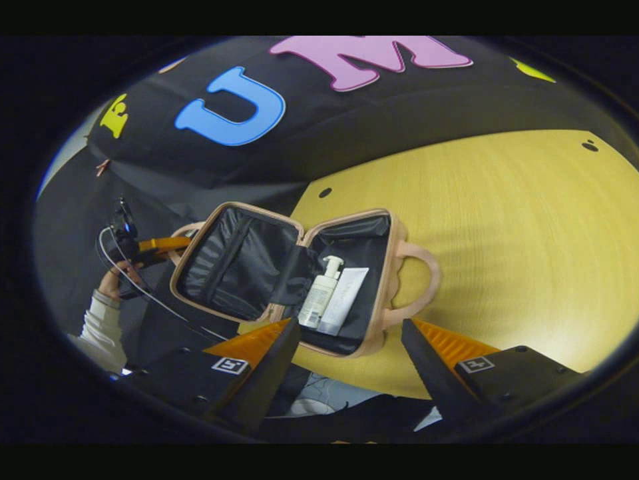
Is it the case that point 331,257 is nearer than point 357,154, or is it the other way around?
point 331,257

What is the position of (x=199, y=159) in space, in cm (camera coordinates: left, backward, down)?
(39.3, -48.9, -29.7)

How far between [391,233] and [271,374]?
27.6cm

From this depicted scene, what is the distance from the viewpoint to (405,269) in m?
0.317

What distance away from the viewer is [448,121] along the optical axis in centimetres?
35.1

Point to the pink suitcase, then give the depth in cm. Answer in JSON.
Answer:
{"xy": [291, 280], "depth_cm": 41.1}

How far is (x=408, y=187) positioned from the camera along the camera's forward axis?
0.432 meters

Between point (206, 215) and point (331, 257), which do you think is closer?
point (331, 257)

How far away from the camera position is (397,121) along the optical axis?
1.387 feet

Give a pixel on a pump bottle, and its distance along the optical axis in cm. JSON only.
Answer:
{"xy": [321, 293], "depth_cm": 38.0}

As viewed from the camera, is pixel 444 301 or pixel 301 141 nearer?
pixel 444 301

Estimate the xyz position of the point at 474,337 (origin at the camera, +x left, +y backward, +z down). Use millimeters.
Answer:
(-204, -174, 146)

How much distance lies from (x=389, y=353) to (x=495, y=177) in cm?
44.9

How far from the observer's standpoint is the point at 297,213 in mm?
734

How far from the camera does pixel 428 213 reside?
1.162 feet

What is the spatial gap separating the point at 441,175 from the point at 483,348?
1.446 feet

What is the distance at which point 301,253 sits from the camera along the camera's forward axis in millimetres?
426

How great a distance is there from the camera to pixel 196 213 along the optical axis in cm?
62.1

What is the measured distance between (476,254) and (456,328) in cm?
13.5
